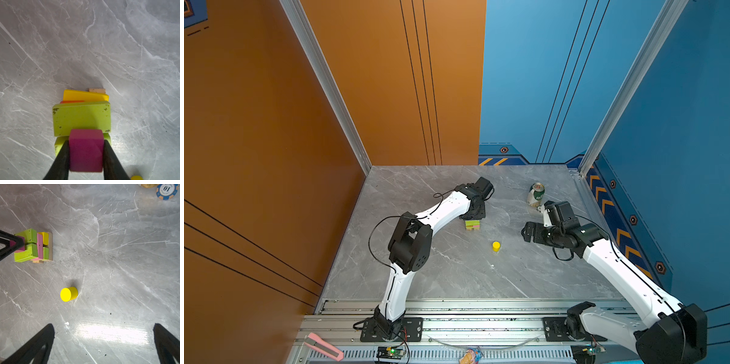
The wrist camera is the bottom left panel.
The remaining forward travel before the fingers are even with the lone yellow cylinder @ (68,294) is 12.6 centimeters.
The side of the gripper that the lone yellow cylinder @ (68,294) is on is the left.
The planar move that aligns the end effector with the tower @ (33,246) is 16.3 centimeters left and 2.9 centimeters up.
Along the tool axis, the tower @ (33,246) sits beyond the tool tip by 18.1 centimeters.
